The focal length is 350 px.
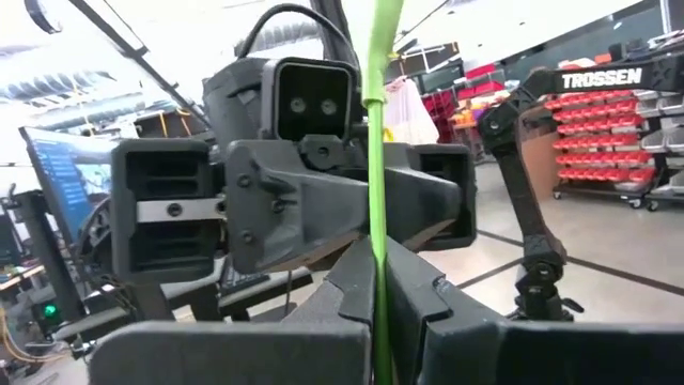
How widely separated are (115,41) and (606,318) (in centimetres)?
343.3

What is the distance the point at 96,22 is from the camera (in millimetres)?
2048

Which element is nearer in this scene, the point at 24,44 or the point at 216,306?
the point at 216,306

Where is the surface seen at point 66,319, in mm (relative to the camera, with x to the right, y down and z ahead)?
(-828, 367, 1020)

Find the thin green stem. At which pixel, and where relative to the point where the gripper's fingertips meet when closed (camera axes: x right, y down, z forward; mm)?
[375,231], offset (-1, -9, -11)

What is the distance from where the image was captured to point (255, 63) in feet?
0.780

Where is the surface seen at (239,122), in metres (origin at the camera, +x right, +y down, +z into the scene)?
(-0.070, -0.049, 0.232)

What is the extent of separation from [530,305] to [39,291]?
207.43 inches

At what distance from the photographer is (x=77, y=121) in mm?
4458

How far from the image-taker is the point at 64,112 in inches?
171.38

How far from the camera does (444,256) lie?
3.132 m

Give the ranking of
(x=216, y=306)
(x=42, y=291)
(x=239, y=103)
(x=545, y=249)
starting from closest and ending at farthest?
(x=239, y=103) < (x=545, y=249) < (x=216, y=306) < (x=42, y=291)

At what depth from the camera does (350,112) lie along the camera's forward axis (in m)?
0.205

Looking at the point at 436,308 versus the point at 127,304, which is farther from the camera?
the point at 127,304

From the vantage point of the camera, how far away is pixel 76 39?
364.8 centimetres

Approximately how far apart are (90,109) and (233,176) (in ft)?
17.853

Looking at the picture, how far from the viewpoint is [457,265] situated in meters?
2.834

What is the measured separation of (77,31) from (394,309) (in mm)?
4664
